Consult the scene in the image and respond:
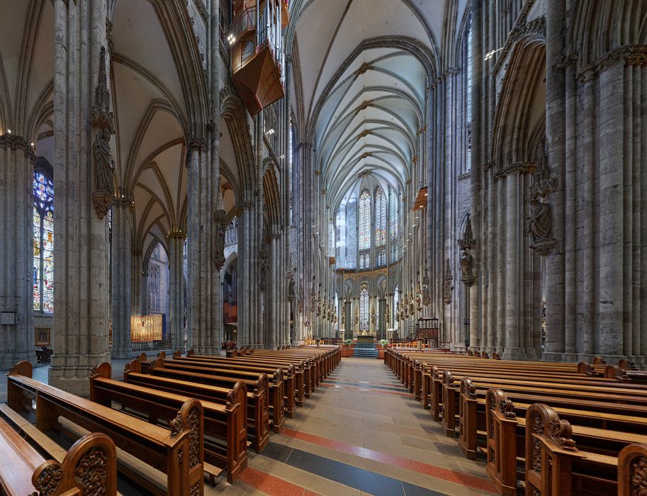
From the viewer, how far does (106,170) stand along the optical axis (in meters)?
6.31

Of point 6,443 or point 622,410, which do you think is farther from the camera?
point 622,410

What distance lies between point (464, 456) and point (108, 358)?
21.3ft

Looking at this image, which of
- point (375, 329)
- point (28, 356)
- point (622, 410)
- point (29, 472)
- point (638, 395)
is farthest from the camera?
point (375, 329)

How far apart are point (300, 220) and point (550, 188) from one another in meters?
21.0

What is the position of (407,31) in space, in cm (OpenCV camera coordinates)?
(626, -1606, 2419)

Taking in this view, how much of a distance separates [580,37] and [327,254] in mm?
34475

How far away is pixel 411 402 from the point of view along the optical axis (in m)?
6.95

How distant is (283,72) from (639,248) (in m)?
17.7

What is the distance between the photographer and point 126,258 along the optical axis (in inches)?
640

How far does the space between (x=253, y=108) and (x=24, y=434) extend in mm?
13143

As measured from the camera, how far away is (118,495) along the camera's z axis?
2455mm

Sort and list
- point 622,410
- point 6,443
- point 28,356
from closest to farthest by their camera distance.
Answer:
point 6,443
point 622,410
point 28,356

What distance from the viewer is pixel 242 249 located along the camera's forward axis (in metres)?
15.5

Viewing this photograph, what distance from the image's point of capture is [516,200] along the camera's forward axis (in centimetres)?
1205

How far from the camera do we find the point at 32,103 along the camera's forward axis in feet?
39.8

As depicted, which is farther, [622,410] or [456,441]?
[456,441]

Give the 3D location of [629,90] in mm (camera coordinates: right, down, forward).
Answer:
(6631, -3415, 7062)

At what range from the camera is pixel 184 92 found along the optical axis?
11.3 metres

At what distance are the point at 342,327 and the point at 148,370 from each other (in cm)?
4347

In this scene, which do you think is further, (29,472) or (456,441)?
(456,441)

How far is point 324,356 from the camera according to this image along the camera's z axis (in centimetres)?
1022

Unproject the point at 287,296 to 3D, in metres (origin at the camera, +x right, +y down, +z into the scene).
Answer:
(-2.19, 2.94, 19.73)
